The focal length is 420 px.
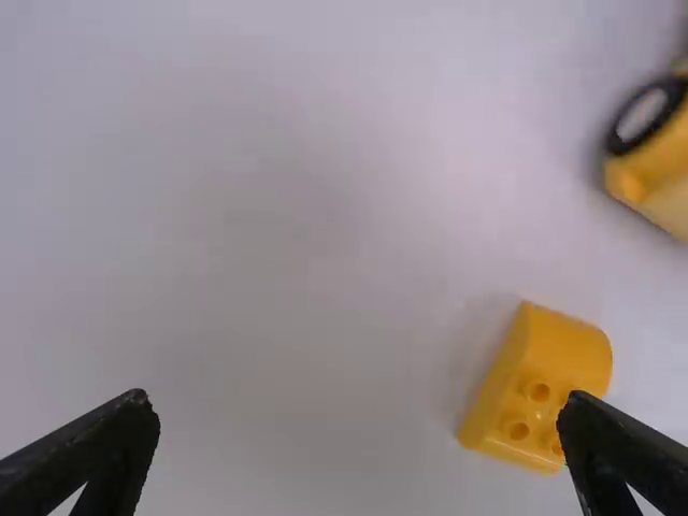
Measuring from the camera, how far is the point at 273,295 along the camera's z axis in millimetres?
162

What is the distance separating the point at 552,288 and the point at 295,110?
11.5 cm

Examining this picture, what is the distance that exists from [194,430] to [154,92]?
0.14 metres

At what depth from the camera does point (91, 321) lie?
0.551 ft

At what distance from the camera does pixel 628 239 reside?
15.2 cm

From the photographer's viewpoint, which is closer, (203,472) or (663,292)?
(663,292)

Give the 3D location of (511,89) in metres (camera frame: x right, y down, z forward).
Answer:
(0.054, -0.059, 0.143)

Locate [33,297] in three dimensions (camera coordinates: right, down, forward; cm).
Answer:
(-12.8, 1.4, 16.6)

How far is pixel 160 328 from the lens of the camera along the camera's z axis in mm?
167

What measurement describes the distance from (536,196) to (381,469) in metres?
0.13

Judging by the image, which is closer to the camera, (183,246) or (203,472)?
(183,246)

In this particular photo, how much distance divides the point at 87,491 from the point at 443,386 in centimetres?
12.4

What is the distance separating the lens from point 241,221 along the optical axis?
6.16 inches

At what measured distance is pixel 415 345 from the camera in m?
0.17

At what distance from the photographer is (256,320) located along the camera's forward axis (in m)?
0.17

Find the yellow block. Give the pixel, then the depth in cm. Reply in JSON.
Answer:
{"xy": [536, 387], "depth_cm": 14.2}

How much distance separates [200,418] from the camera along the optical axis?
0.17 meters

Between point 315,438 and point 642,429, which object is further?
point 315,438
